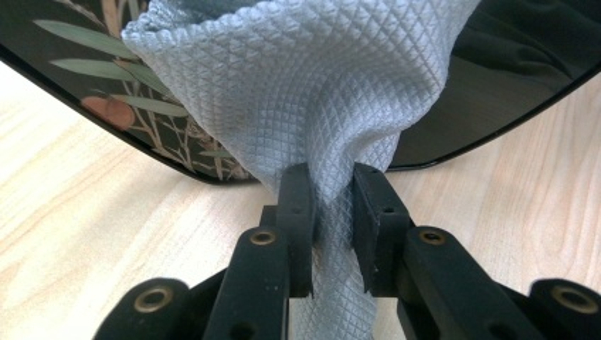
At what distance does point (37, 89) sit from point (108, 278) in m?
0.103

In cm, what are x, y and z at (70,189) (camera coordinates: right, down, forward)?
(-10.0, 0.8, 13.2)

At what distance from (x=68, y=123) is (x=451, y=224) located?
18.6cm

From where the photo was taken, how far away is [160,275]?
4.78 inches

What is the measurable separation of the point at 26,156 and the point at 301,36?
0.466 feet

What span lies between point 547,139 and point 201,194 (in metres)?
0.183

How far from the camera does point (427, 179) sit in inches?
5.92

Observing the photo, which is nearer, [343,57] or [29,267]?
[343,57]

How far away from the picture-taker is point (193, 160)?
0.116 meters

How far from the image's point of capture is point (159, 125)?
0.322ft

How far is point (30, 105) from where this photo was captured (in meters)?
0.147

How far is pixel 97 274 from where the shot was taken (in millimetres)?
119

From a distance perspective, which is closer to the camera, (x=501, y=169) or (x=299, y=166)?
(x=299, y=166)

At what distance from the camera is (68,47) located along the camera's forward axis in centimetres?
7.3

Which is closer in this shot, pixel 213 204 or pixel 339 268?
pixel 339 268

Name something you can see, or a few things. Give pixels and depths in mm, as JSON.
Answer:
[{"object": "black tray", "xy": [91, 64], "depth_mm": 78}, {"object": "bunched grey cloth", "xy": [312, 85], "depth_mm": 82}]

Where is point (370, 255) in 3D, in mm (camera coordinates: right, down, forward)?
(17, 21, 76)

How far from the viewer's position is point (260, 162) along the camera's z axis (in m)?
0.094
